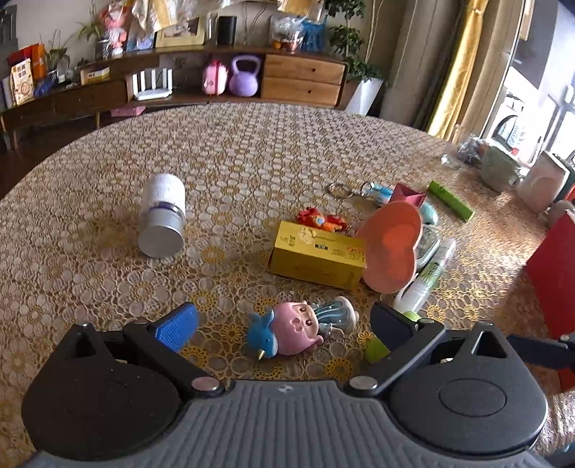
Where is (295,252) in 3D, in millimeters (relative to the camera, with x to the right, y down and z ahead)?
(7, 9, 191)

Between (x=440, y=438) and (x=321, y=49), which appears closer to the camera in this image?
(x=440, y=438)

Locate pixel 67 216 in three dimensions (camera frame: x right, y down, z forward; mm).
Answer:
(-231, -25, 218)

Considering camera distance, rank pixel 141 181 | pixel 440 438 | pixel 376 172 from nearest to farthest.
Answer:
pixel 440 438 → pixel 141 181 → pixel 376 172

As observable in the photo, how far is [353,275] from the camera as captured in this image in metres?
0.197

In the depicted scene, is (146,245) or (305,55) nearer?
(146,245)

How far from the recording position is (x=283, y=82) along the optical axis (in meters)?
1.414

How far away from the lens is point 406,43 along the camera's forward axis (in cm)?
129.1

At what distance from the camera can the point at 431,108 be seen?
1440 mm

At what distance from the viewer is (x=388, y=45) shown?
1.400 metres

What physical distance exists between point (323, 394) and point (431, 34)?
6.380 feet

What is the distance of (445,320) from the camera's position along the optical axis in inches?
7.85

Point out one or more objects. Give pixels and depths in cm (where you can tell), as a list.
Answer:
- pink heart-shaped case (392,250): 19.9 cm
- red toy (322,221): 24.5 cm
- yellow box (316,254): 19.2 cm
- white jug (543,184)
- key ring (340,189)
- white-green pen (428,277): 20.9 cm

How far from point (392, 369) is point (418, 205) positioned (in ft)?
0.735

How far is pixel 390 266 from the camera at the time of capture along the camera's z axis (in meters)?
0.197

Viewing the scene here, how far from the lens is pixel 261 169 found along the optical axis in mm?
319

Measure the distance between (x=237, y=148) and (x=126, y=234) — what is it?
19.6 cm

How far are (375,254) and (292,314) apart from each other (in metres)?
0.094
